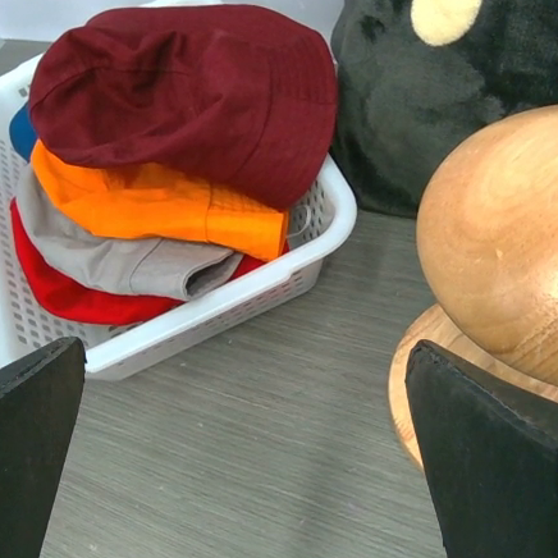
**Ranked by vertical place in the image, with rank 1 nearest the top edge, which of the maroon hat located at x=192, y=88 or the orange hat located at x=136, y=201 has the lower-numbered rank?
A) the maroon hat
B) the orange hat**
A)

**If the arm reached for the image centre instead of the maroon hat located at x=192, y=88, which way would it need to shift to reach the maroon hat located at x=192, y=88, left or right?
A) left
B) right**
A)

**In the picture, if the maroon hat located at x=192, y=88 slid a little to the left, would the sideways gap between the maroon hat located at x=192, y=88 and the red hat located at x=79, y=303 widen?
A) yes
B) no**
B)

